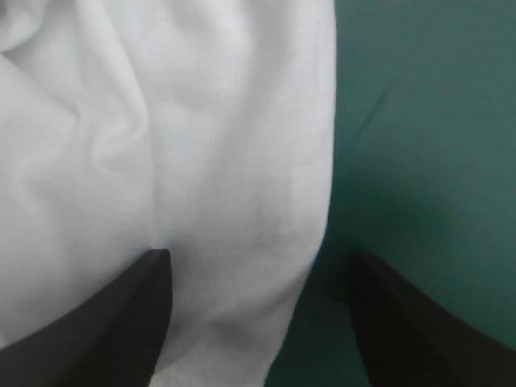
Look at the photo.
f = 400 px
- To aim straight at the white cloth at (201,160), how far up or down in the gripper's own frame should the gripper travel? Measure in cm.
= up by 3.5
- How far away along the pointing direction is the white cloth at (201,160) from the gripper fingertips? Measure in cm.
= 1.0
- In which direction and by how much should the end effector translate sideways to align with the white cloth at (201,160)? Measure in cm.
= left by 1.8
